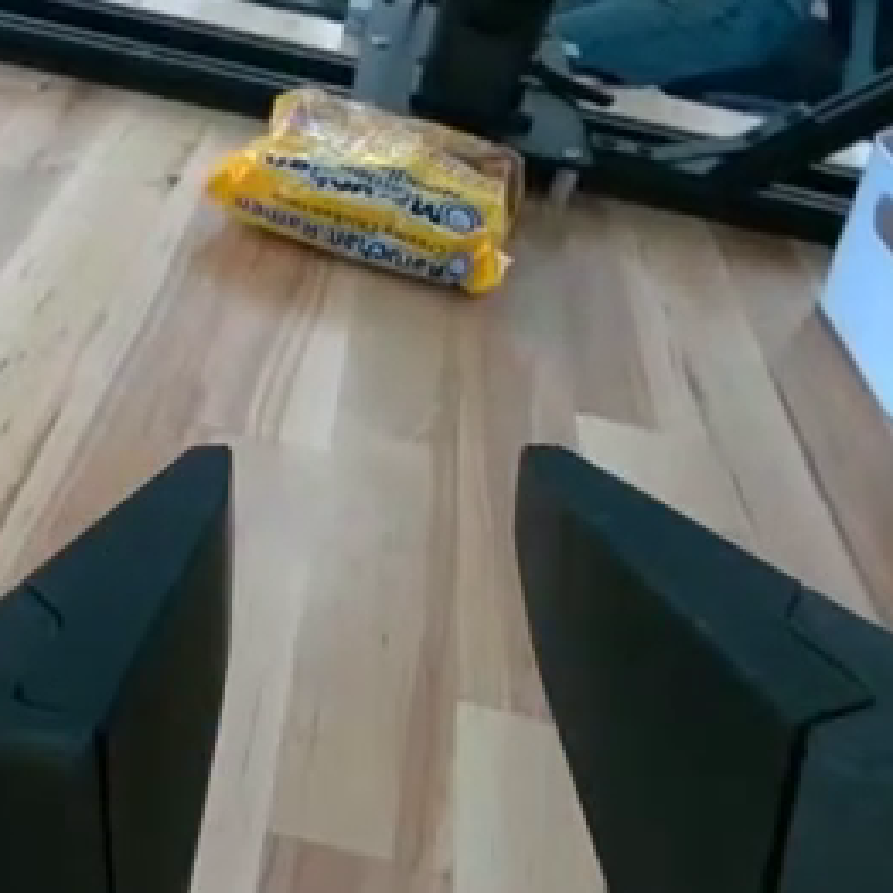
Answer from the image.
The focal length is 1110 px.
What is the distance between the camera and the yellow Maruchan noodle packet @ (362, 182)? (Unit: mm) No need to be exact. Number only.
471
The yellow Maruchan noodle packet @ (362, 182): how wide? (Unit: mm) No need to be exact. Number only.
118
